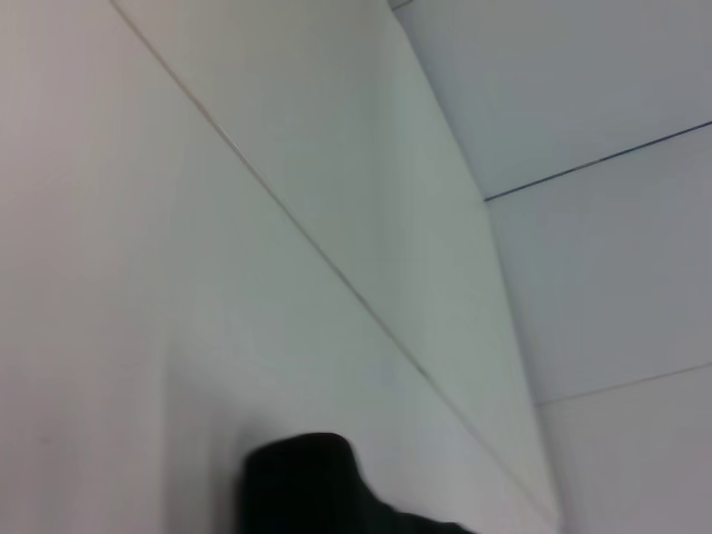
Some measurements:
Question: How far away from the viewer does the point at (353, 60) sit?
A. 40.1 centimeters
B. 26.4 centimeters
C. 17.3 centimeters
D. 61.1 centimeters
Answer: D

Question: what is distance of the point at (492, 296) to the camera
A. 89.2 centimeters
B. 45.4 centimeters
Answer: A

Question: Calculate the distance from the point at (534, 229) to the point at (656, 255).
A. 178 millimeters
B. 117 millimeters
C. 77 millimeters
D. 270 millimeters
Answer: A

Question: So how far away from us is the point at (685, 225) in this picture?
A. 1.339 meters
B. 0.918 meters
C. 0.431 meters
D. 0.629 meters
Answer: B

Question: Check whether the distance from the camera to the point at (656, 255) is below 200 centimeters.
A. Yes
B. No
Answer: A

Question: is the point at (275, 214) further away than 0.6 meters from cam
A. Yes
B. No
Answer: B

